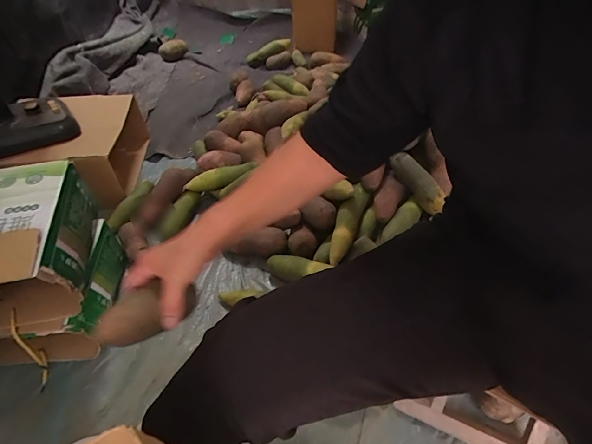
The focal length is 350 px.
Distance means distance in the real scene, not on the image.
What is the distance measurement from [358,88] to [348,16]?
1851 mm

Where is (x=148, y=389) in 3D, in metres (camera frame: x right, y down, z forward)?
(-0.270, 0.307, 0.645)

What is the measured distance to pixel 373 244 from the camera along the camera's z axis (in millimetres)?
760

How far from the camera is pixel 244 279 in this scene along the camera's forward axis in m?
0.827

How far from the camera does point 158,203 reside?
94.2 cm

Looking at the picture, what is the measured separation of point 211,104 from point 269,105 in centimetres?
47.3

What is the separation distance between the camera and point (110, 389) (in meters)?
0.644

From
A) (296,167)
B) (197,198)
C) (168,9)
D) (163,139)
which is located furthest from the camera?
(168,9)

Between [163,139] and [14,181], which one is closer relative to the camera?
[14,181]

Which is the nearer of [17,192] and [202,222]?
[202,222]

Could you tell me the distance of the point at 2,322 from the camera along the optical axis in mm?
627

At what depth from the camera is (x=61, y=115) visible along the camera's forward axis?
3.188 ft

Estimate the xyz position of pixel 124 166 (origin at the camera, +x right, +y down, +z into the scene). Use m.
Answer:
(-0.607, -0.196, 1.245)

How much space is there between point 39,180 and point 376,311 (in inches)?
25.52

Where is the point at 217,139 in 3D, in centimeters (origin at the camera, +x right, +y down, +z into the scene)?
(-23.0, -24.3, 103.7)

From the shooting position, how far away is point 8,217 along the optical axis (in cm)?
59.2

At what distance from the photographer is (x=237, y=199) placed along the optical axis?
415 millimetres

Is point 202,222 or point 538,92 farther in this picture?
point 202,222

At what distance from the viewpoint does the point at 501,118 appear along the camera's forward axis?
0.215 meters

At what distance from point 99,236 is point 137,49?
147.1 cm

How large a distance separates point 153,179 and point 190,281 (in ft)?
2.544

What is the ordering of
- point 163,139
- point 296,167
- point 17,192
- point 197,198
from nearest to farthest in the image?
1. point 296,167
2. point 17,192
3. point 197,198
4. point 163,139
